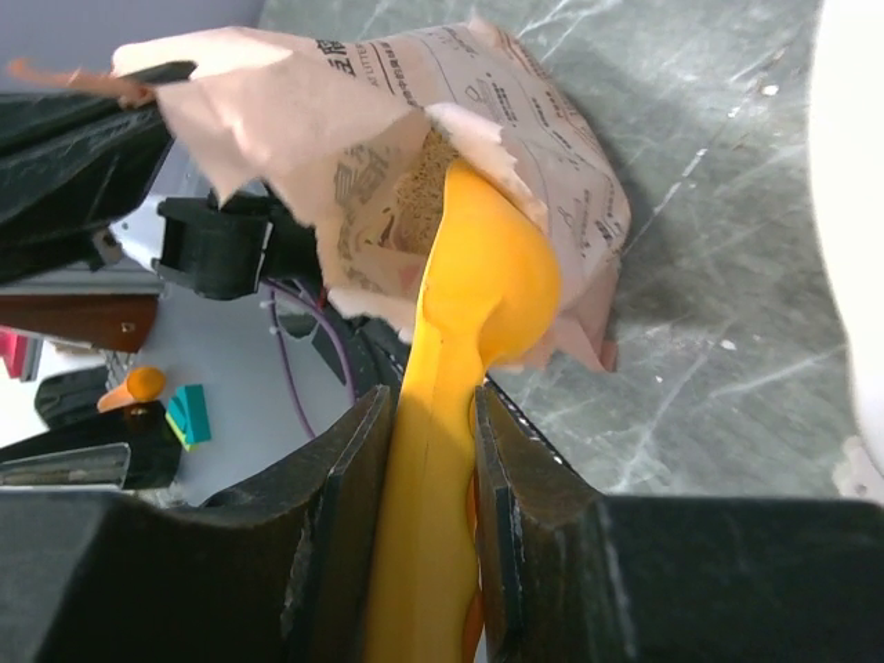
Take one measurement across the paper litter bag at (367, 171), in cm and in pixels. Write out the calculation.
Physical size ≈ 13.2 cm
Opposite edges: (351, 313), (383, 39)
Size in the image = sqrt((383 - 351)^2 + (313 - 39)^2) = 276 px
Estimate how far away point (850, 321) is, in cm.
19.1
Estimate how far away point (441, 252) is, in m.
0.178
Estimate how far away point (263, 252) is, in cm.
45.6
